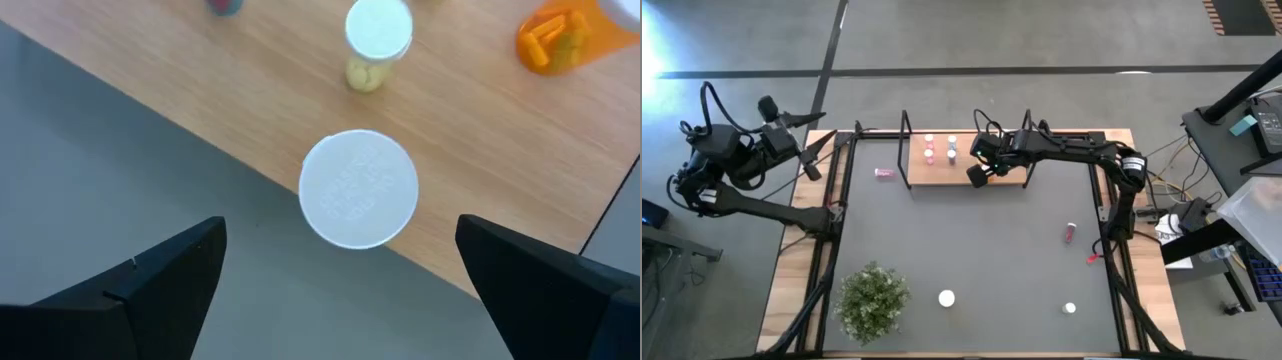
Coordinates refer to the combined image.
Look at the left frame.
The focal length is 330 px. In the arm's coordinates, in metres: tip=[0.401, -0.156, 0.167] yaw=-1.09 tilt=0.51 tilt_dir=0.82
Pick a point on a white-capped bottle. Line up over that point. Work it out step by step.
White-capped bottle: at (359, 187)
Spot straight below the gripper: (349, 232)
Offset right in the picture: about 0.004 m
Offset up in the picture: about 0.016 m
Picture right, in the arm's axes = (cos(yaw), sin(yaw)) = (cos(-1.09), sin(-1.09)) = (0.462, -0.887)
Picture up, in the arm's axes = (-sin(yaw), cos(yaw)) = (0.887, 0.462)
Move = offset right * picture right + offset up * picture up = 0.004 * (0.462, -0.887) + 0.016 * (0.887, 0.462) = (0.016, 0.004) m
Goal = tip + move = (0.401, -0.156) + (0.016, 0.004) = (0.417, -0.152) m
Length of the move = sqrt(0.016^2 + 0.004^2) = 0.016 m
Lined up already (within 0.02 m)? 0.016 < 0.02, so yes
